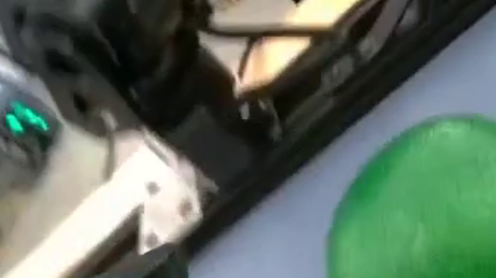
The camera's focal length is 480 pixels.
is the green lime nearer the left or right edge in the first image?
right
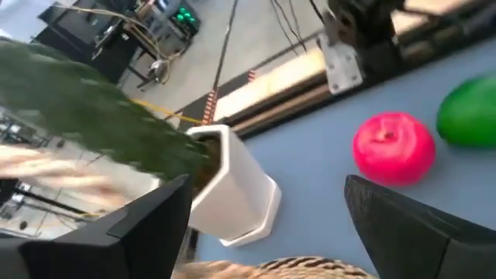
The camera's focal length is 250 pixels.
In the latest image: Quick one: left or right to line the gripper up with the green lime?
right
